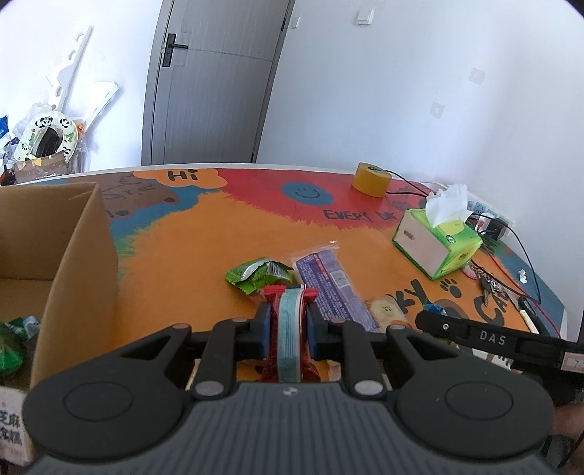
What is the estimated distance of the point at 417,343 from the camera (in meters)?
0.085

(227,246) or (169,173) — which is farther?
(169,173)

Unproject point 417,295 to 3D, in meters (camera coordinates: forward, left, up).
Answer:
(0.313, -0.161, -0.064)

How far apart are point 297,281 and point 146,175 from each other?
32.3cm

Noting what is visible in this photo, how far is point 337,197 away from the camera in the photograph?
0.501 m

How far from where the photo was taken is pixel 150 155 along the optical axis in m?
1.621

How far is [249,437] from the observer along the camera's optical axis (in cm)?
4.4

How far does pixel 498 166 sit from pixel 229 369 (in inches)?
34.04

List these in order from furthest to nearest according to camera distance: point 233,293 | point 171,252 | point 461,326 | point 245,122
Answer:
point 245,122 > point 171,252 > point 233,293 > point 461,326

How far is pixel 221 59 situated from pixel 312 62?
630mm

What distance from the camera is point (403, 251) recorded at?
0.384 metres

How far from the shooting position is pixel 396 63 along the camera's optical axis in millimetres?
841

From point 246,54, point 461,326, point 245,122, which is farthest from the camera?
point 245,122

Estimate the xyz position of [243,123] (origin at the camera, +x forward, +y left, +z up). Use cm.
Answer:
(182.6, 34.0, 87.9)

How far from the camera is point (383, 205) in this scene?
52.9 centimetres

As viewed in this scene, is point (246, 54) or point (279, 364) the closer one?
point (279, 364)

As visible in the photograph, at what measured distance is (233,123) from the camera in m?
1.795

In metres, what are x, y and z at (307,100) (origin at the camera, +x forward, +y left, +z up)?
(1.378, -0.100, 0.808)

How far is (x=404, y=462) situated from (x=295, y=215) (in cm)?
37.6

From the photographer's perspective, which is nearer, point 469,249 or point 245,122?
point 469,249

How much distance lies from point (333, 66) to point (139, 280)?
53.53 inches

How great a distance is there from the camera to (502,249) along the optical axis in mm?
548

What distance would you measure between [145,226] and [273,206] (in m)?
0.191
